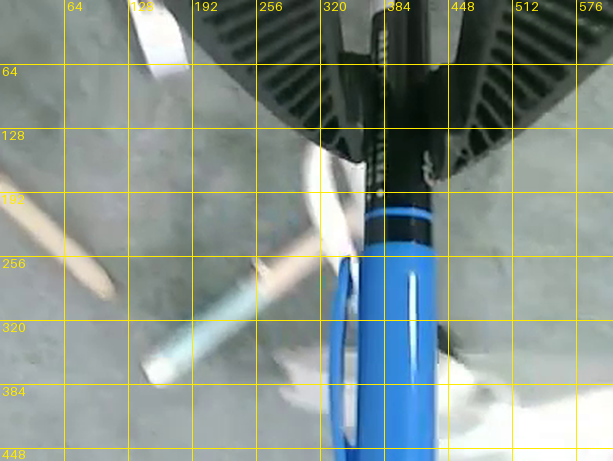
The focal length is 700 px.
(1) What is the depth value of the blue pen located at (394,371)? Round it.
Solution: From the viewpoint of this photo, the blue pen located at (394,371) is 12 centimeters away.
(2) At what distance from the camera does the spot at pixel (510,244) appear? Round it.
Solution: The distance between the lens and the spot at pixel (510,244) is 35 centimeters.
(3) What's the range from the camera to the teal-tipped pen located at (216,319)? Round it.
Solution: In this image, the depth of the teal-tipped pen located at (216,319) is roughly 34 centimeters.
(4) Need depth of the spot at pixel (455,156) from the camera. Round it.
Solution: The spot at pixel (455,156) appears at a camera distance of 12 centimeters.
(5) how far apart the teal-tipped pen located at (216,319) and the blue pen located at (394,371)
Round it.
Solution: The straight-line distance between the teal-tipped pen located at (216,319) and the blue pen located at (394,371) is 23 centimeters.
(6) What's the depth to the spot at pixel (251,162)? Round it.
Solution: In this image, the depth of the spot at pixel (251,162) is roughly 32 centimeters.
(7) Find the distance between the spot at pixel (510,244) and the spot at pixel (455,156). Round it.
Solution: The spot at pixel (455,156) lies at a distance from the spot at pixel (510,244) of about 24 centimeters.
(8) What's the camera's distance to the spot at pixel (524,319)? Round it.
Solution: The spot at pixel (524,319) lies at roughly 37 centimeters from the camera.
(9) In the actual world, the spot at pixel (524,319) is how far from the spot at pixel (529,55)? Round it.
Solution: distance from the spot at pixel (524,319) to the spot at pixel (529,55) is roughly 29 centimeters
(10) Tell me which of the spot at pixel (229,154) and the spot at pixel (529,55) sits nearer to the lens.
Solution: In the comparison between the spot at pixel (229,154) and the spot at pixel (529,55), the closer to the camera is the spot at pixel (529,55).
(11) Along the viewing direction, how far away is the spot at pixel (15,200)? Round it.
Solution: The spot at pixel (15,200) sits 31 centimeters from the camera.
